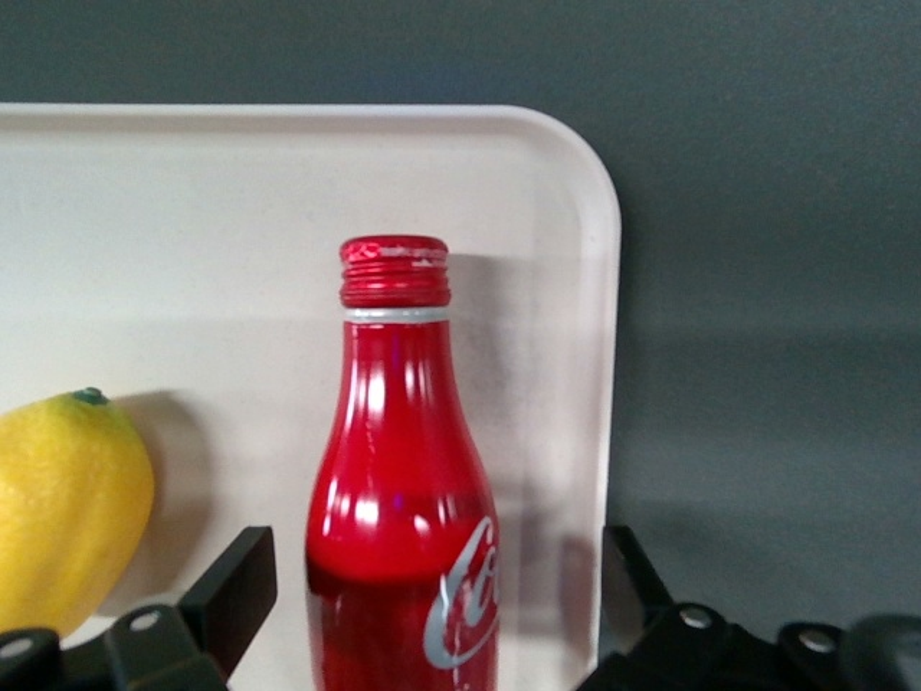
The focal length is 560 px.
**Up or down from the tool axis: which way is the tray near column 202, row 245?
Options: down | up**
up

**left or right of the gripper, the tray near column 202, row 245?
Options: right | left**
left

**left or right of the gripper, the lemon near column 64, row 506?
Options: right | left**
left

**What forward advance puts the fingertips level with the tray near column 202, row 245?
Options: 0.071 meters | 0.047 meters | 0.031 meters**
0.031 meters

